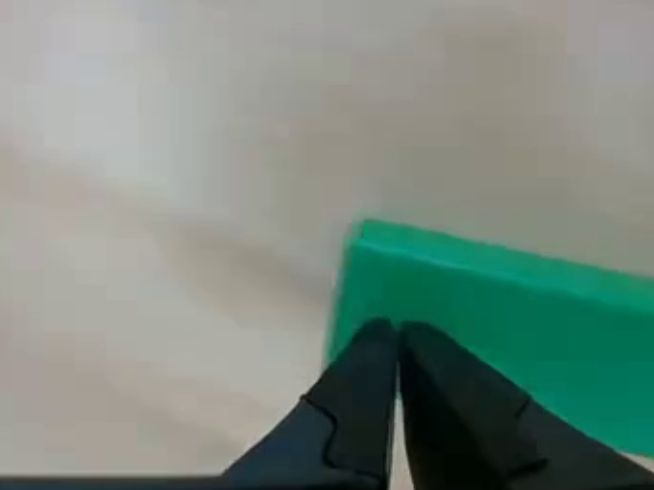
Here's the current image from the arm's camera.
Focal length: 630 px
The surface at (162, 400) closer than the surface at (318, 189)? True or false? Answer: False.
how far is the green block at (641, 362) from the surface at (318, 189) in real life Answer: About 6.7 cm.
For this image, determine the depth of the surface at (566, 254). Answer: About 11.6 cm.
